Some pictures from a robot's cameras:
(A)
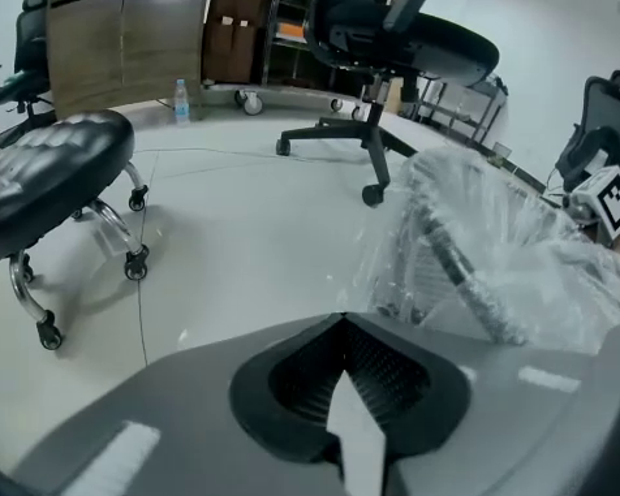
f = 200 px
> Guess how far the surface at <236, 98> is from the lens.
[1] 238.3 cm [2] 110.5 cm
2
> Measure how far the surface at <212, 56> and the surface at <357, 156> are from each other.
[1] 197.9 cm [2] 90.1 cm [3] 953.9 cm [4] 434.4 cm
2
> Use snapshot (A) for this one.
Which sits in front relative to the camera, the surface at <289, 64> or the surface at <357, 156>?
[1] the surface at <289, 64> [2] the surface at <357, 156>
2
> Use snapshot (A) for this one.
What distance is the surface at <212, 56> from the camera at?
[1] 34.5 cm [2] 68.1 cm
2
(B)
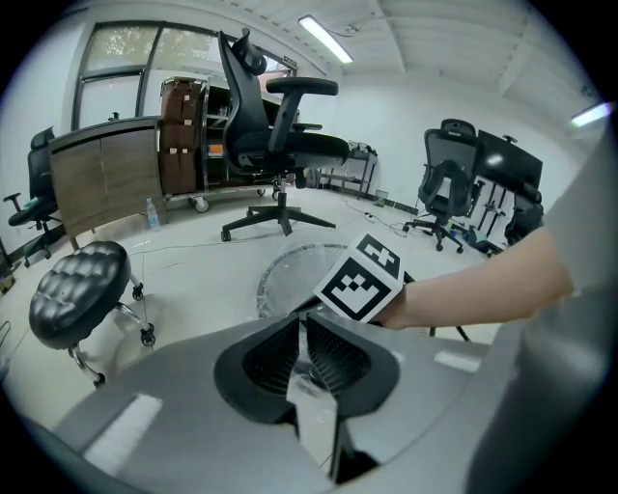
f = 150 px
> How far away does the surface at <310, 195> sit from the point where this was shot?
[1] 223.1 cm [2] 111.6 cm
1
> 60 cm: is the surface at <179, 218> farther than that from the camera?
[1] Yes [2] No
1
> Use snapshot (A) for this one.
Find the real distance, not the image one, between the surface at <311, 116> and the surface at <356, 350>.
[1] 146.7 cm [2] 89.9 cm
1
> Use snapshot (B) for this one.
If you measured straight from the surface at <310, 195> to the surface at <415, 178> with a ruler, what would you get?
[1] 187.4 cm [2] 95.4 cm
1
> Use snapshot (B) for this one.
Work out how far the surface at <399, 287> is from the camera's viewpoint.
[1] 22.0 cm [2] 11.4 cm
2
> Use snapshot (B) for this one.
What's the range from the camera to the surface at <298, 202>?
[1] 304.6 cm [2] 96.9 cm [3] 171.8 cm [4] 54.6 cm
3
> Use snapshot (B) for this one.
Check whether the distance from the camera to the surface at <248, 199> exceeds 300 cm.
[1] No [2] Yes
1
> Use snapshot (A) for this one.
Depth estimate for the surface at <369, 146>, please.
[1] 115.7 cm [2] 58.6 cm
2
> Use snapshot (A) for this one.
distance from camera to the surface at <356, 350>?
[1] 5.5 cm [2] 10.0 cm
2
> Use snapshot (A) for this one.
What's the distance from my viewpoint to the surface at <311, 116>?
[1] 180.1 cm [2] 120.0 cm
2
